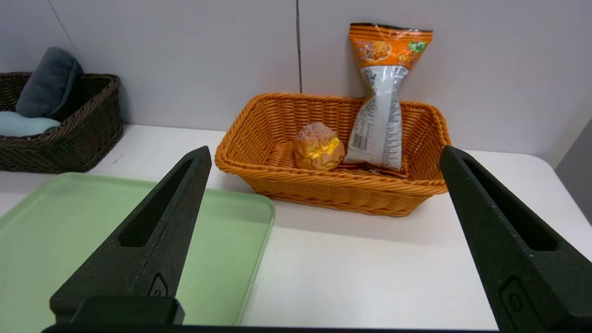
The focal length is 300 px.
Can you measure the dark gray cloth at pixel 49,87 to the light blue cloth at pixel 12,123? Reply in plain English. 79 mm or so.
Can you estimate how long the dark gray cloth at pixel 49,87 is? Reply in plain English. I make the dark gray cloth at pixel 49,87 about 123 mm.
